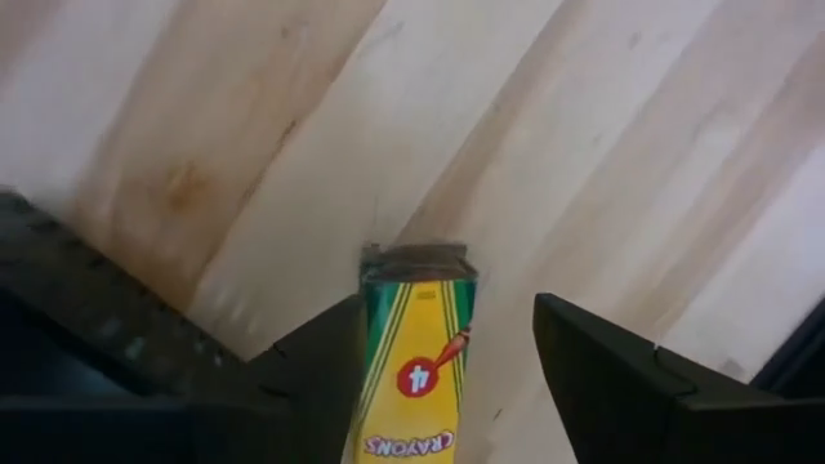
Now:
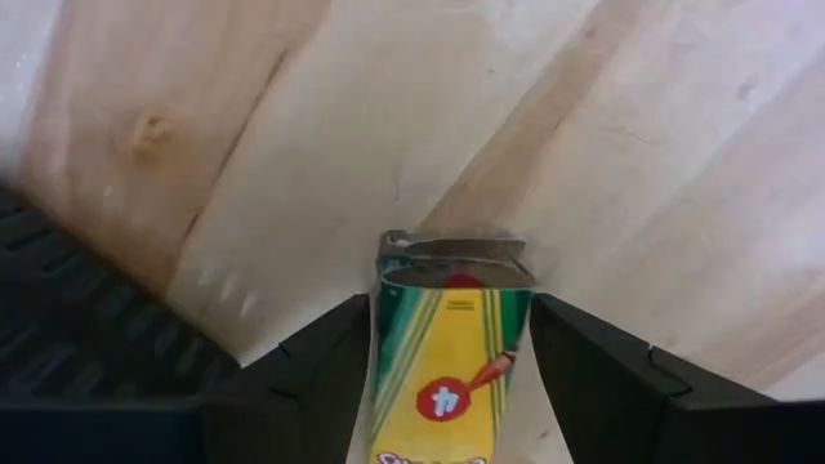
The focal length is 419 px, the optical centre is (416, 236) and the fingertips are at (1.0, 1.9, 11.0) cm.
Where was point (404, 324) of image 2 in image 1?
[384, 314]
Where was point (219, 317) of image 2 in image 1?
[230, 331]
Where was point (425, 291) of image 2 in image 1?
[399, 285]
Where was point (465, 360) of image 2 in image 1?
[432, 341]
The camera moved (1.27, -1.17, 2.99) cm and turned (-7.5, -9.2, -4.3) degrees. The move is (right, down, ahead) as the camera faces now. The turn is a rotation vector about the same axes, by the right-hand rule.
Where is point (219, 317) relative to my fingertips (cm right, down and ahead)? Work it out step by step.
In image 1: (230, 331)
Lens distortion: small
Corrected for the turn = (230, 331) rotated by (7.5, 9.2, 4.3) degrees = (304, 260)
Parallax in x = 304 - 219 = 85 px
Pixels from centre = 304 - 416 = -112 px
Depth = (focal length × move right - pixels from centre × move ahead) / parallax = (419 × 1.27 - (-112) × 2.99) / 85 = (532.13 - (-334.88)) / 85 = 867.01 / 85 = 10.2 cm
Right of the camera = (x - centre x) × depth / focal length = (219 - 416) × 10.2 / 419 = -4.8 cm
Down from the camera = (y - centre y) × depth / focal length = (317 - 236) × 10.2 / 419 = 2.0 cm
From the fingertips = (right, down, depth) - fingertips = (-4.8, 2.0, 10.2) - (1.0, 1.9, 11.0) = (-5.8, 0.1, -0.8) cm
Between the fingers? no
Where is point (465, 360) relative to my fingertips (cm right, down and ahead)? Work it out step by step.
In image 1: (432, 341)
Lens distortion: small
Corrected for the turn = (432, 341) rotated by (7.5, 9.2, 4.3) degrees = (493, 289)
Parallax in y = 289 - 360 = -71 px
Pixels from centre = 289 - 236 = 53 px
Depth = (focal length × move down - pixels from centre × move ahead) / parallax = (419 × (-1.17) - 53 × 2.99) / (-71) = (-490.23 - 158.47) / (-71) = -648.7 / (-71) = 9.1 cm
Right of the camera = (x - centre x) × depth / focal length = (465 - 416) × 9.1 / 419 = 1.1 cm
Down from the camera = (y - centre y) × depth / focal length = (360 - 236) × 9.1 / 419 = 2.7 cm
From the fingertips = (right, down, depth) - fingertips = (1.1, 2.7, 9.1) - (1.0, 1.9, 11.0) = (0.1, 0.8, -1.9) cm
Between the fingers? yes
